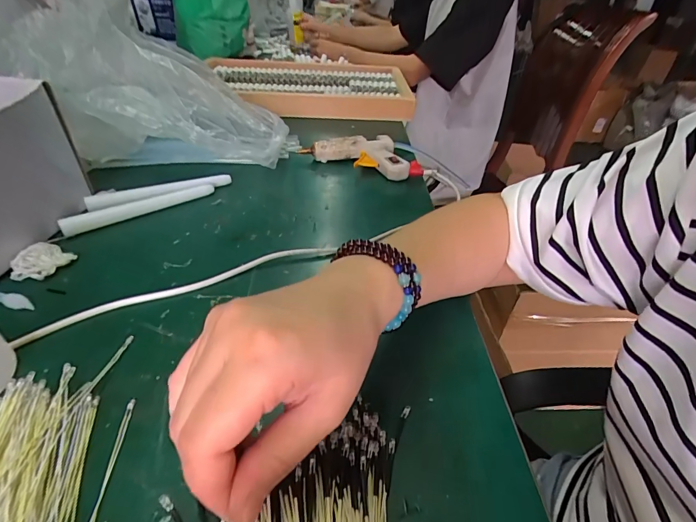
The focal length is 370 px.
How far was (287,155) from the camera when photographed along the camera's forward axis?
0.544 m

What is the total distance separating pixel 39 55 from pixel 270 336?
1.754 ft

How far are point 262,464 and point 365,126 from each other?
0.658 meters

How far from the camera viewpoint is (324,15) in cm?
190.7

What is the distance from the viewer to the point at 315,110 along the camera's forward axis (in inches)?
26.64

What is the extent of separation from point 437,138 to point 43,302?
982 millimetres

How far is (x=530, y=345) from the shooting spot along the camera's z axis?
2.904 feet

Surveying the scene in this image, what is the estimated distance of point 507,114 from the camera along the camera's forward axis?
1.280 metres

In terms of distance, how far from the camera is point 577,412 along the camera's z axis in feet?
1.314

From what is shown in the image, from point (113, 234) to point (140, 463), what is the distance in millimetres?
248

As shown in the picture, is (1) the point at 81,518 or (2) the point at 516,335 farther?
(2) the point at 516,335

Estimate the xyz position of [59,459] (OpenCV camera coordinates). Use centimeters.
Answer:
(-15.5, 10.7, 20.2)

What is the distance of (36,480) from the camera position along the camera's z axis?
18.9 cm

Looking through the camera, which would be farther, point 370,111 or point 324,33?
point 324,33

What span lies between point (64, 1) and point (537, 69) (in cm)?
122.6

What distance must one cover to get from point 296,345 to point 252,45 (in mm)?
1136

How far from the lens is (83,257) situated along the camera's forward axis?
1.124 feet

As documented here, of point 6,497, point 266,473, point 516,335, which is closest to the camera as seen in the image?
point 266,473

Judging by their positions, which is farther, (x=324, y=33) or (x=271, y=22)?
(x=271, y=22)

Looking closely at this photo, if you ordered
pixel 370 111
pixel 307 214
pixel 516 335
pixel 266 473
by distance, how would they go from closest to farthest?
pixel 266 473, pixel 307 214, pixel 370 111, pixel 516 335

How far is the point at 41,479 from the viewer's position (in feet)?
0.628

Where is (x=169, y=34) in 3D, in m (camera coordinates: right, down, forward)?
(-0.508, -0.646, 1.088)

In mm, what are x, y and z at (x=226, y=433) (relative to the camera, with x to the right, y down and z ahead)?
(-41, 58, 125)
